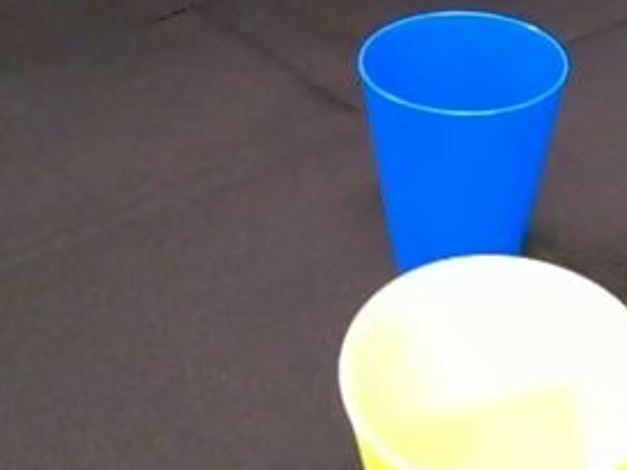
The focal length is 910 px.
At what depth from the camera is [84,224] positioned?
0.355 metres

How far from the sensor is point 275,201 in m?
0.359

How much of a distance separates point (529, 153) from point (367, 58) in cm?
5.9

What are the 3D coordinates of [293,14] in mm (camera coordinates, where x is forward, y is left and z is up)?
(478, 9, 115)

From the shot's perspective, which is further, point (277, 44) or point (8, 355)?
point (277, 44)

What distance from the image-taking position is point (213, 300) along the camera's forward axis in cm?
31.9

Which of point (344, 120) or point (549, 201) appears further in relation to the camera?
point (344, 120)

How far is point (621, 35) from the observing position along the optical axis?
44.5 cm

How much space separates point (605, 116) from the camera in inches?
15.37

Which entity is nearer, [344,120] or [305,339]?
[305,339]

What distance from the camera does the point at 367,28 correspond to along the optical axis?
463 millimetres

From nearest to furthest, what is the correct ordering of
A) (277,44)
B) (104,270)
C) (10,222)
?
(104,270)
(10,222)
(277,44)

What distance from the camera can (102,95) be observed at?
42.6cm

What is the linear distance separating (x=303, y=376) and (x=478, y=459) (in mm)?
81

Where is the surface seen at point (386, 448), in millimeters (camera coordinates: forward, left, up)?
(165, -13, -39)

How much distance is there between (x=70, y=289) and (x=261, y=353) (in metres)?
0.077

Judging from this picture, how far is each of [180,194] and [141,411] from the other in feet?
0.351

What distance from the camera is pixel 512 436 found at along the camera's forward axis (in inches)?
8.63

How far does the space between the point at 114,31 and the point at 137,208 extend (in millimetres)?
150

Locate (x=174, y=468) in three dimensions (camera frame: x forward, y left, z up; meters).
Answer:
(0.267, 0.039, -0.067)

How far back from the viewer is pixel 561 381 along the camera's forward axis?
0.677 feet

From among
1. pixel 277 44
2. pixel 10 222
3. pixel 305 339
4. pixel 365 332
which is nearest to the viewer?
pixel 365 332

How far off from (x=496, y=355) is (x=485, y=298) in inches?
0.65
